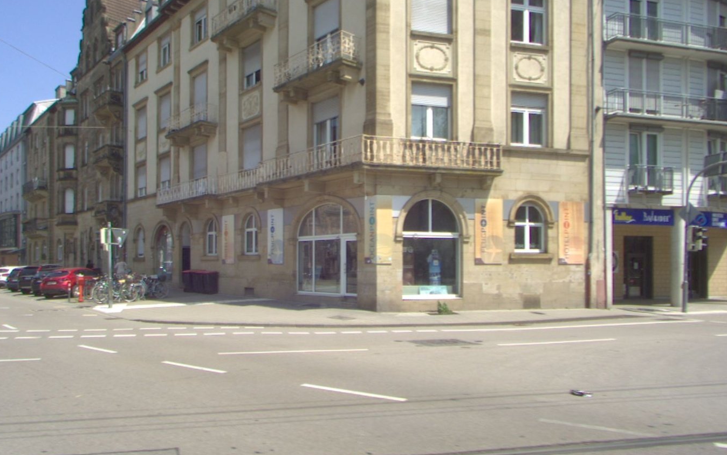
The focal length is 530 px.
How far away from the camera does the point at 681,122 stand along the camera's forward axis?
73.1 feet

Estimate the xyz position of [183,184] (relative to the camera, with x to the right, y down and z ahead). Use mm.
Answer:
(-9963, -2277, 28456)

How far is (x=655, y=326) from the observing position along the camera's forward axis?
52.4ft

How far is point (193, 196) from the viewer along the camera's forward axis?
83.1 ft

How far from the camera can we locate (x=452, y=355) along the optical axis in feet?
31.8

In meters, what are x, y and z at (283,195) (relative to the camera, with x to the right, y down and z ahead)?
(-3.29, -1.27, 21.58)

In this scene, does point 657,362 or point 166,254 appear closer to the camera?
point 657,362

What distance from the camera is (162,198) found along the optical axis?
93.9 ft

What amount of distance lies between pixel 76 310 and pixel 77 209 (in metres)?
27.6

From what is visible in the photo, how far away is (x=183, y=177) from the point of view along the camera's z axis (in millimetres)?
28440

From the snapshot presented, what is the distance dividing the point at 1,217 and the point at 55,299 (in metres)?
49.7

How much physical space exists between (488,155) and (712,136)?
1115 cm

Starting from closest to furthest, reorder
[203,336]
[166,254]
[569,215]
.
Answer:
[203,336] < [569,215] < [166,254]

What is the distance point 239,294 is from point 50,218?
3408cm

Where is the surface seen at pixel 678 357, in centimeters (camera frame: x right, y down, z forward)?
(560, 225, 1006)

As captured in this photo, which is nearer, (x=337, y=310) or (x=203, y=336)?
(x=203, y=336)

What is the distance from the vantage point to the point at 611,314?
1860cm

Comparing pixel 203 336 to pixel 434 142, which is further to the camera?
pixel 434 142

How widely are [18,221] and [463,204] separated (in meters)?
59.3

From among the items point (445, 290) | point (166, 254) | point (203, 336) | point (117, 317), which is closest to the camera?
point (203, 336)

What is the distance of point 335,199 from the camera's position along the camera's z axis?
63.6ft

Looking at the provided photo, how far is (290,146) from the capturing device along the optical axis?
70.8ft

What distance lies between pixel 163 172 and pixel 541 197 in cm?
2137
